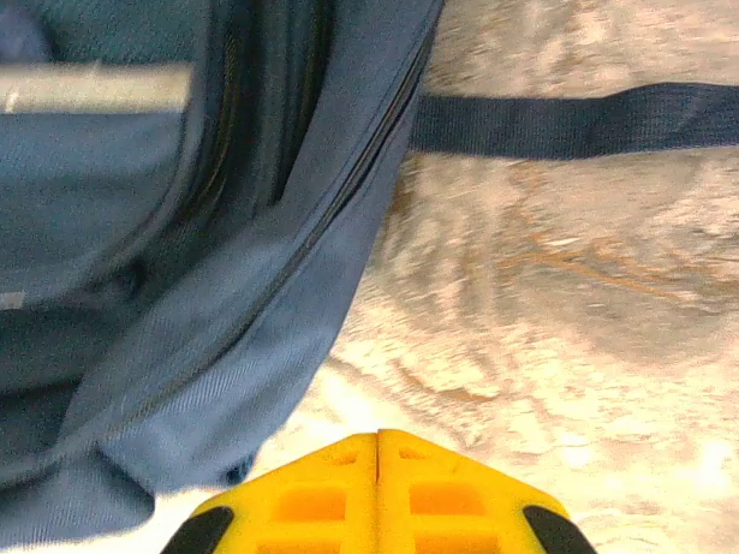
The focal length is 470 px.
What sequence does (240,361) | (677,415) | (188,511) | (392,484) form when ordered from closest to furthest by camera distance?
(392,484) → (240,361) → (677,415) → (188,511)

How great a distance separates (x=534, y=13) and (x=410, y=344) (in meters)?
0.136

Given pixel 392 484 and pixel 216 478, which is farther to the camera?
pixel 216 478

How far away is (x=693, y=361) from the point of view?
164 mm

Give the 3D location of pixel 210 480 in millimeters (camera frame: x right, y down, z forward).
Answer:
(-59, 76, 175)

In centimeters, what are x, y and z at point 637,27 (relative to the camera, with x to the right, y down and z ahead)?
(9.9, -9.2, 17.1)

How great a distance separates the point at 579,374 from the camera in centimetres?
17.1

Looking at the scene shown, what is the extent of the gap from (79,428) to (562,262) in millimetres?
169

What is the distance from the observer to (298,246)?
133mm

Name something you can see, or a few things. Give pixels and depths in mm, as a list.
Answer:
- loose bag strap (588, 119): 173 mm

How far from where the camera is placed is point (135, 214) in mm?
179

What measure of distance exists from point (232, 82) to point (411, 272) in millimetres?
98

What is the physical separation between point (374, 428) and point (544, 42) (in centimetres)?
16.3

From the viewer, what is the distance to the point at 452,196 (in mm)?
182

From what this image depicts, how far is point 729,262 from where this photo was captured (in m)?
0.163

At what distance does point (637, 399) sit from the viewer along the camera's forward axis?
167 mm

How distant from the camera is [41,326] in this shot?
0.186 meters
